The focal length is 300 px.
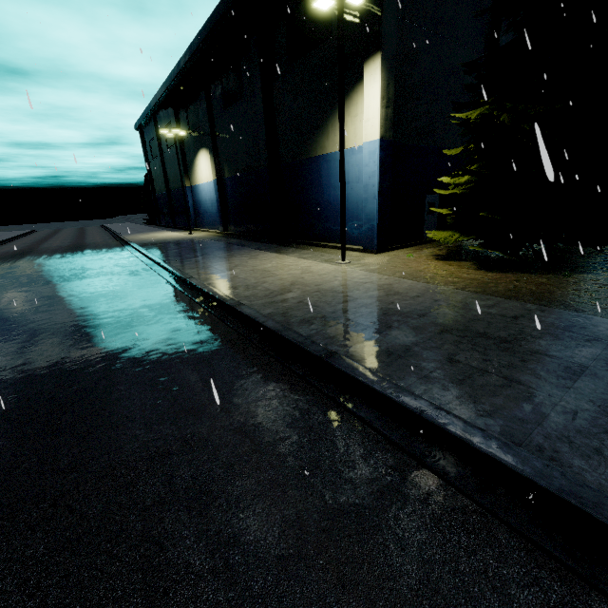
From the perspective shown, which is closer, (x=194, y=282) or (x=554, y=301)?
(x=554, y=301)

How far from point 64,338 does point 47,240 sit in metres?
38.6

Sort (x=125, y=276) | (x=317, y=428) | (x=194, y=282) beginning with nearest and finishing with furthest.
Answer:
(x=317, y=428) → (x=194, y=282) → (x=125, y=276)

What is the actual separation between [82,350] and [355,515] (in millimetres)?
6707

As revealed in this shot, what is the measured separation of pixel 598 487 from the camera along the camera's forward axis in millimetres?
2738

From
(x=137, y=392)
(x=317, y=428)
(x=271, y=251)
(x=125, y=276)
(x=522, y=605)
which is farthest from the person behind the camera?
(x=271, y=251)

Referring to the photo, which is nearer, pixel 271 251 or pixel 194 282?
pixel 194 282

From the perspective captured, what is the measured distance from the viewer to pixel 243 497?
10.3 ft

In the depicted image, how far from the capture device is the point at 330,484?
3.21m

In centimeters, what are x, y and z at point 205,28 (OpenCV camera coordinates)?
(-750, -2098, 2319)

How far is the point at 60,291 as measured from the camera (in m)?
12.0

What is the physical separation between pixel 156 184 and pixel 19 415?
2165 inches

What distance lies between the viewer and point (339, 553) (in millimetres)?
2590

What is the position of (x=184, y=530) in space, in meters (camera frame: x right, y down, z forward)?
(-1.12, 2.12, 2.84)

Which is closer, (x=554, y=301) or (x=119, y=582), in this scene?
(x=119, y=582)

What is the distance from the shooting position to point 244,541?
2727 millimetres

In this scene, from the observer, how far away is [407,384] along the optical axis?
440 cm

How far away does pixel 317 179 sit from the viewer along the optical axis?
18.4 meters

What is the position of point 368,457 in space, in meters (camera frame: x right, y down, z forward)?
(0.74, 1.78, 3.53)

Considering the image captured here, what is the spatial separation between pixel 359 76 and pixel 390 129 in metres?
3.06

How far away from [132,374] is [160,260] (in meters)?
11.8

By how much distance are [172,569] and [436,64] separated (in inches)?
828

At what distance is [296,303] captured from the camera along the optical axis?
8148 mm
